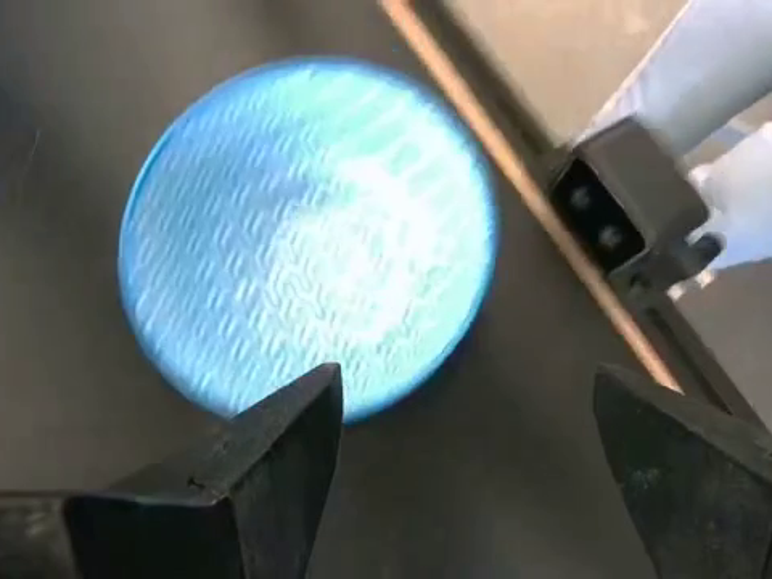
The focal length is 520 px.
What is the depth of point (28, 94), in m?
0.239
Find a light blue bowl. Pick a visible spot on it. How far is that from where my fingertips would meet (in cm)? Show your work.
Where the fingertips would meet: pixel (471, 386), depth ≈ 11.0 cm
Light blue bowl: pixel (309, 250), depth ≈ 19.0 cm
Forward = object depth - fingertip depth = 19.0 - 11.0 = 8.0 cm
Right of the fingertips ≈ -5.1 cm
Down from the fingertips ≈ -3.6 cm
Straight-line distance = √(forward² + right² + down²) = √(8.0² + (-5.1)² + (-3.6)²) = 10.1 cm
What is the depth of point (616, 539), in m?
0.200
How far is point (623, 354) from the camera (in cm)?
21.3
